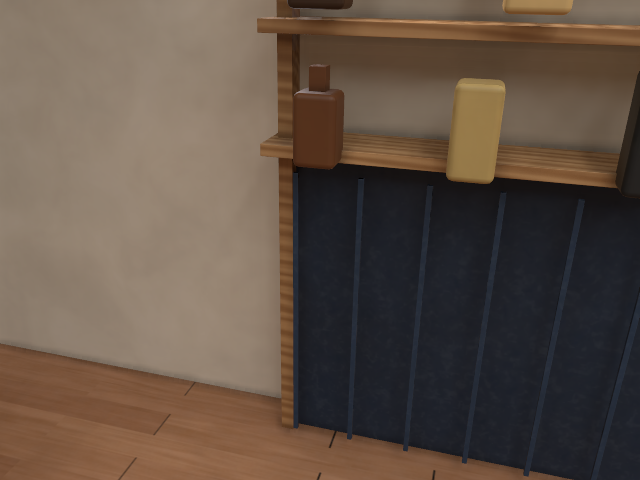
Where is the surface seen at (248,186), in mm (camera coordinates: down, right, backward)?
(-203, -271, -2206)

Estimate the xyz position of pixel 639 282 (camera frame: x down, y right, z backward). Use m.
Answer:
(0.132, 0.996, -1.816)

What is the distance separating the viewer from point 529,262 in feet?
6.191

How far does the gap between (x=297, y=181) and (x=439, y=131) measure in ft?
1.645

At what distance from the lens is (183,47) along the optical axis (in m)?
2.069

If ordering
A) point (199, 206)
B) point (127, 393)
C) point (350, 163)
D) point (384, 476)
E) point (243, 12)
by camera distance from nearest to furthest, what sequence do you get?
point (350, 163)
point (243, 12)
point (384, 476)
point (199, 206)
point (127, 393)

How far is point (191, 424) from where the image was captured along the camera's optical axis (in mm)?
2393

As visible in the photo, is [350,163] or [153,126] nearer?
[350,163]

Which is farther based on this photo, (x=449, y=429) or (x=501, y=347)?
(x=449, y=429)

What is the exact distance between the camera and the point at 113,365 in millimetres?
2756

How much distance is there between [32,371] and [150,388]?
589 mm

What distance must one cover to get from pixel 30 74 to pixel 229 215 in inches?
37.64

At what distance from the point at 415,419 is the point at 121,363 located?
139.5cm

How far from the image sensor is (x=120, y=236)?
245.9 cm

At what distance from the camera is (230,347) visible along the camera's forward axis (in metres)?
2.523

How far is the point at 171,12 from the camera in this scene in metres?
2.033

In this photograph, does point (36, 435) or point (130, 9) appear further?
point (36, 435)

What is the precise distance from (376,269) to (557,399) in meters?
0.782

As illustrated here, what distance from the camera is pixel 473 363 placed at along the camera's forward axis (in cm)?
208.1

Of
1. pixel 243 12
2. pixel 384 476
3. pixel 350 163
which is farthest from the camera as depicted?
pixel 384 476

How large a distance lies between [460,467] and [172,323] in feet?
4.354

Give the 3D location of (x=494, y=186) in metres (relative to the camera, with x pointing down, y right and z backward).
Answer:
(-0.168, 0.547, -1.826)

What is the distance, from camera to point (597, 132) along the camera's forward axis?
1807mm
